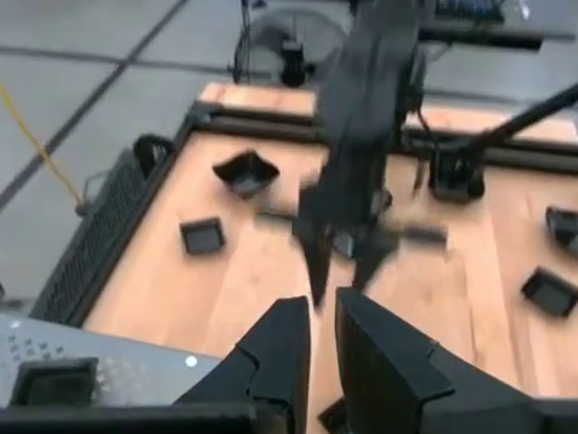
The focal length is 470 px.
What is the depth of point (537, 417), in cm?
3.5
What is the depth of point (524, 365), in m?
0.550
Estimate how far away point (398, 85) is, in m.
0.359
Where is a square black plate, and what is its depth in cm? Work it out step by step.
Position in the image: (203, 234)
Edges: (183, 240), (221, 233)
Size in pixels = √((221 − 183)² + (240 − 233)²) = 39 px
Actual size ≈ 5.7 cm
Distance = focal length × actual size ÷ size in pixels = 470 × 5.7 ÷ 39 = 68.7 cm
